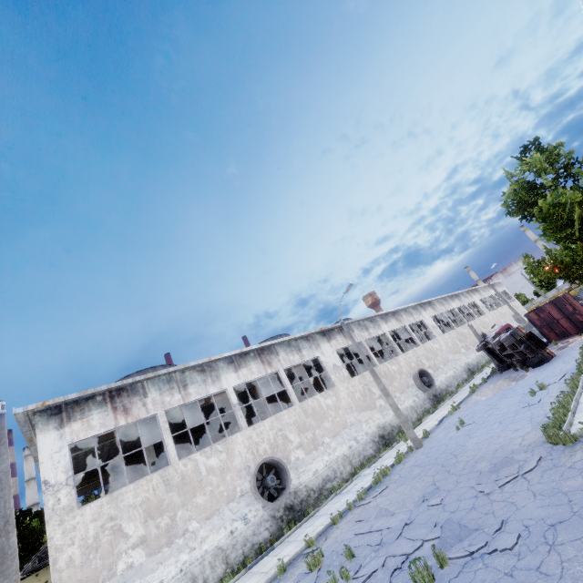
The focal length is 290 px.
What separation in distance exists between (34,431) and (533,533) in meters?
20.2

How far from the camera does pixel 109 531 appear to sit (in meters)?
11.9

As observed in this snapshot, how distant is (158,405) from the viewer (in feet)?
51.1

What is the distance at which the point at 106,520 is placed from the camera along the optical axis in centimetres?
1205

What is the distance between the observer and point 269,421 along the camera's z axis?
18.0m

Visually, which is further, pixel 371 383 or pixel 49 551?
pixel 371 383

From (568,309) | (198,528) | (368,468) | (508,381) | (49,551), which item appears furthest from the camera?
(568,309)

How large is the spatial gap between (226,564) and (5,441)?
34.3 feet

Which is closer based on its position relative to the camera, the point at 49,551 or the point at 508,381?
the point at 49,551

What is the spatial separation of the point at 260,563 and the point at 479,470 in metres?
10.2

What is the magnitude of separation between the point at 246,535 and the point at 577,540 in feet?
44.4

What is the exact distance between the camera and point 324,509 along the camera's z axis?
15.3 meters

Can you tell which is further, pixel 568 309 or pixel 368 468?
pixel 568 309

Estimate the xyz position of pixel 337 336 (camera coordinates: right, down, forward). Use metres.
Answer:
(4.06, 3.98, 25.73)

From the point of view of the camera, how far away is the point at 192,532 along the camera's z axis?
43.1ft

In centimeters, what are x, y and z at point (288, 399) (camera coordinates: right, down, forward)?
(-35, 1198, 3234)

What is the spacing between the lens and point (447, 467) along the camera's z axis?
11711 millimetres

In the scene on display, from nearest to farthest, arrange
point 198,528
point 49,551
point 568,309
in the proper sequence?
point 49,551 → point 198,528 → point 568,309

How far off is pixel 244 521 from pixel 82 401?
9.83 m

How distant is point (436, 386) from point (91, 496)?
3797 cm

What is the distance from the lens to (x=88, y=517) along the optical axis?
1185 centimetres

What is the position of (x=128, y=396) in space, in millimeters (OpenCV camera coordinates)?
(-8441, 5462, 15133)

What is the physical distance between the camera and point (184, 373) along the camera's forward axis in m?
17.2
